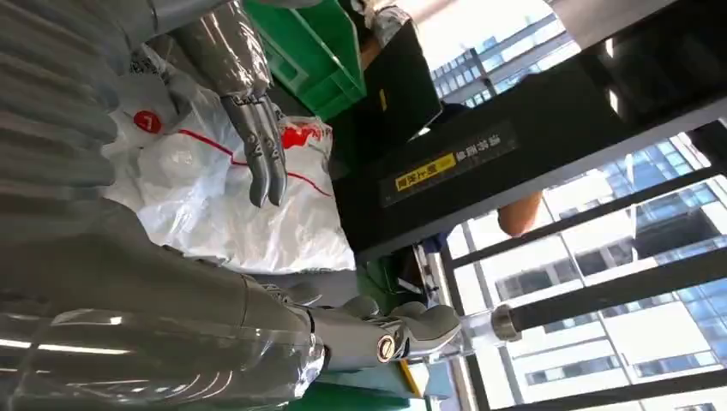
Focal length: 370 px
[request] Pick the nearer of the spot at pixel (x=613, y=82) and the spot at pixel (x=208, y=162).
[reply] the spot at pixel (x=208, y=162)
[request] I'm checking: the spot at pixel (x=586, y=345) further than 600 centimetres from the camera? True or false?
[reply] false
[request] How far away does the spot at pixel (x=591, y=236) sit from the point where this was shot? Roughly is fine.
[reply] approx. 318 centimetres
[request] In terms of distance from the camera, does the spot at pixel (x=469, y=154) exceed the spot at pixel (x=286, y=281)? True or false?
[reply] true
[request] Find the depth of the spot at pixel (x=478, y=325). Roughly is fine.
[reply] approx. 74 centimetres
[request] Measure the straight-line distance from the spot at pixel (x=478, y=325) to the spot at pixel (x=286, y=281). Roughly is fine.
[reply] approx. 46 centimetres
[request] Roughly how far is the spot at pixel (x=586, y=345) from the spot at pixel (x=469, y=154) in the actual scene? Roughly is fine.
[reply] approx. 317 centimetres
